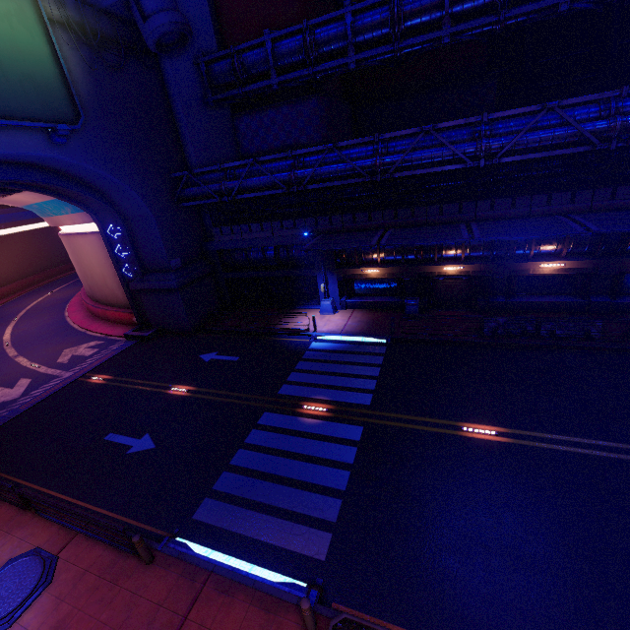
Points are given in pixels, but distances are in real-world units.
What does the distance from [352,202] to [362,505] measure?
643 inches

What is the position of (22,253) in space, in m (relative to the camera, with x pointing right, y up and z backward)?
(-43.93, 9.23, -47.25)

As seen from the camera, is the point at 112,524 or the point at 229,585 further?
the point at 112,524

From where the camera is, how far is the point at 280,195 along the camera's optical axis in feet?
69.2

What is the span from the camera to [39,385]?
19.6 metres

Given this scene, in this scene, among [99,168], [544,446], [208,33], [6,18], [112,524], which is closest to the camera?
[112,524]

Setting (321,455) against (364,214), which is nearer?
(321,455)

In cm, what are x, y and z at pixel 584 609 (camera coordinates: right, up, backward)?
(592, -648, -692)

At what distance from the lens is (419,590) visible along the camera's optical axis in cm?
765

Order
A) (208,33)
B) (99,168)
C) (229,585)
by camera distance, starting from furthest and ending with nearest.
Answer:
(208,33) > (99,168) > (229,585)

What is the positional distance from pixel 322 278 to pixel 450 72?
19101mm

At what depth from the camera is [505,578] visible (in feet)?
25.0

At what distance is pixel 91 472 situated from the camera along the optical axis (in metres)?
12.5

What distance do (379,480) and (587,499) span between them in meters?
5.81

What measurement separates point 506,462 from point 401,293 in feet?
41.2

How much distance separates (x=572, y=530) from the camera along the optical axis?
8.34 metres

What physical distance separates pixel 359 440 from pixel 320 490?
8.13ft

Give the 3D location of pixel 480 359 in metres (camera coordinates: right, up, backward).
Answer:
(8.21, -2.22, -15.59)

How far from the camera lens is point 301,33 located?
1873 cm

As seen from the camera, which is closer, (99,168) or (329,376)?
(329,376)

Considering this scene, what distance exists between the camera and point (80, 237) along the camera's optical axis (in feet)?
83.0

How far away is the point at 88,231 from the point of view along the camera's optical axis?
2492 cm

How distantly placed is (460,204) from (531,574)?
643 inches
